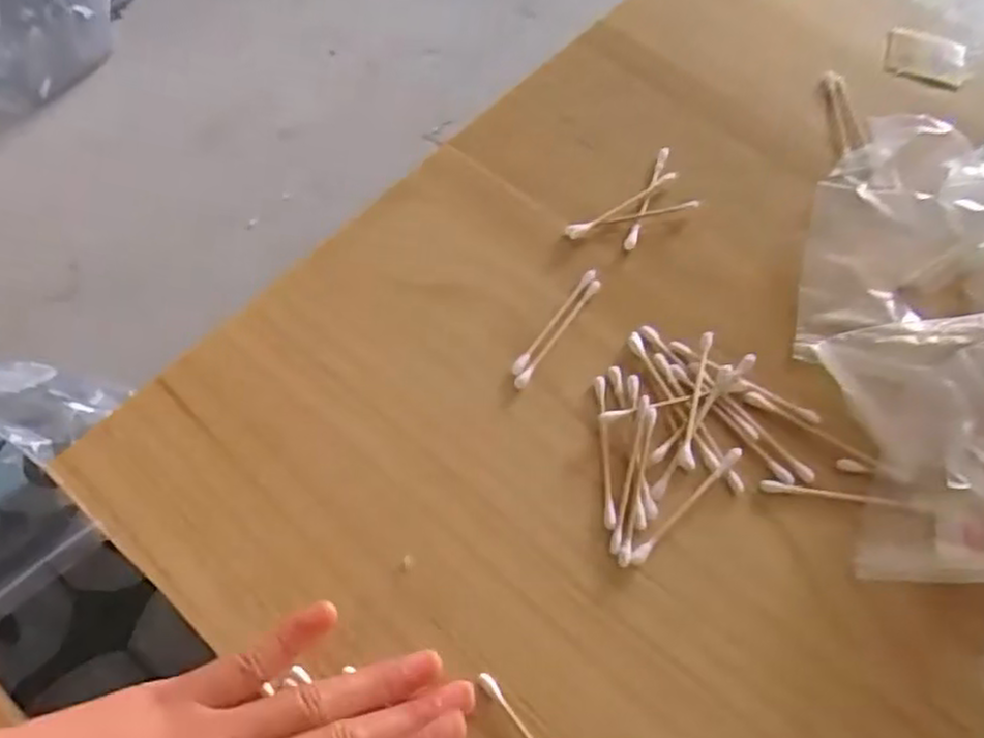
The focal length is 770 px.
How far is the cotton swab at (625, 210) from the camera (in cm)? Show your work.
Opposite edges: (563, 237), (666, 159)
Physical size ≈ 6.5 cm
Size in pixels = √((666 - 563)² + (237 - 159)²) = 129 px
Depth = focal length · physical size / size in pixels = 770 · 6.5 / 129 = 38.8 cm
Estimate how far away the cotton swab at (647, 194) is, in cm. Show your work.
Opposite edges: (670, 149), (627, 253)
Physical size ≈ 5.7 cm
Size in pixels = √((670 - 627)² + (253 - 149)²) = 113 px
Depth = focal length · physical size / size in pixels = 770 · 5.7 / 113 = 38.8 cm
